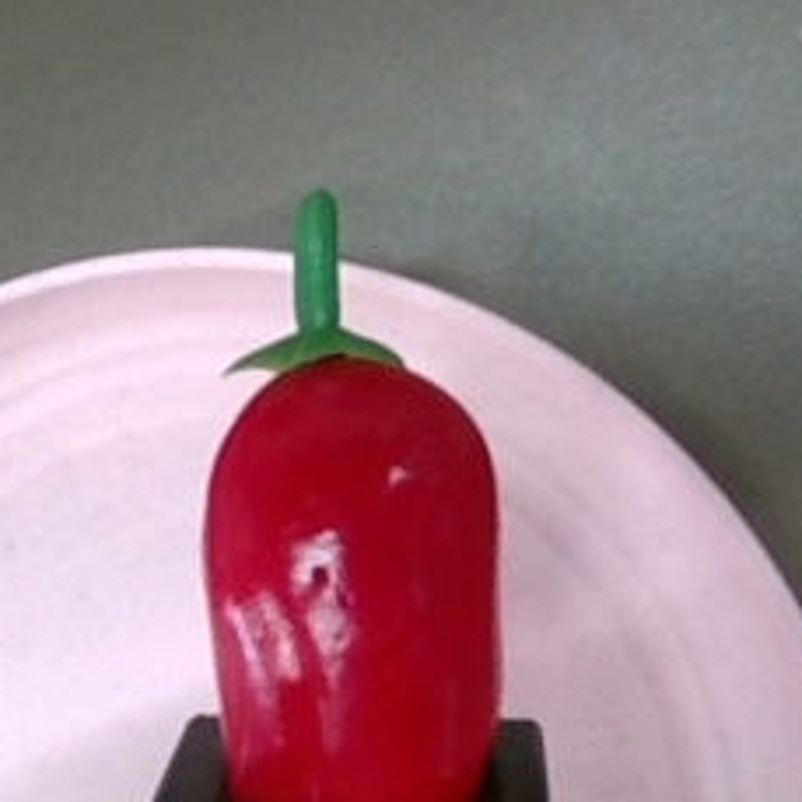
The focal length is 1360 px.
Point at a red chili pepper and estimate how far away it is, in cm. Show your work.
Location: (351, 656)
Endpoints: (215, 651), (499, 651)
Span in pixels = 499 − 215 = 284 px
Physical span ≈ 2.8 cm
Distance from the camera = focal length × physical span ÷ span in pixels = 1360 × 2.8 ÷ 284 = 13.4 cm
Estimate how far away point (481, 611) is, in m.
0.137
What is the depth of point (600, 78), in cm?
22.5
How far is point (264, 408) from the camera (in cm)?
13.9
